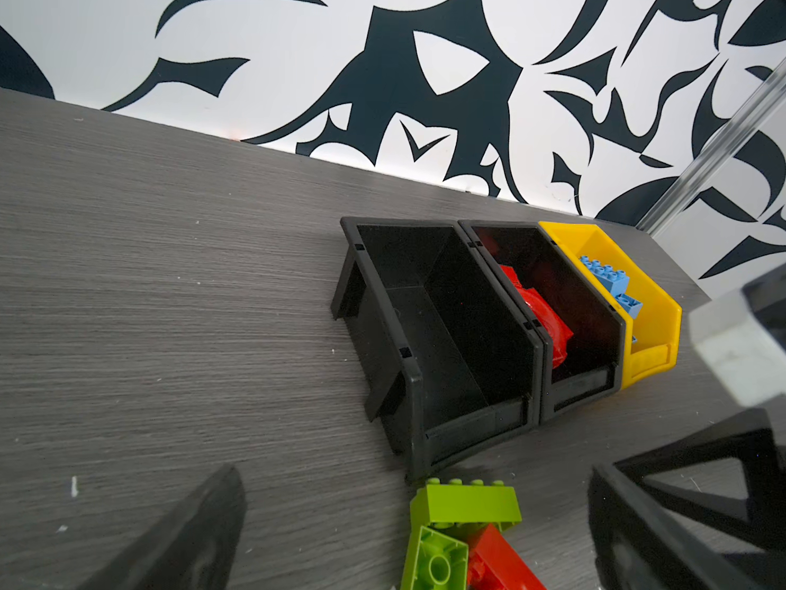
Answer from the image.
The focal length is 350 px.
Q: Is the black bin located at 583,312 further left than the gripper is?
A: No
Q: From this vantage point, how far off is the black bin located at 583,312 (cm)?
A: Roughly 36.3 cm
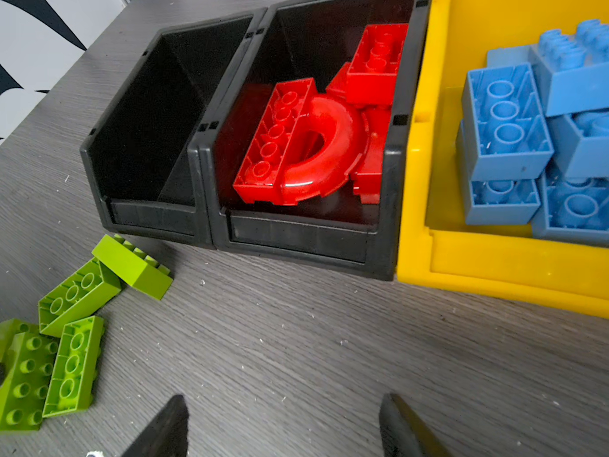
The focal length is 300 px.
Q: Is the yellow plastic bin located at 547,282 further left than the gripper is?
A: No
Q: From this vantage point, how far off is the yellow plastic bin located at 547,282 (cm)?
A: Roughly 13.1 cm
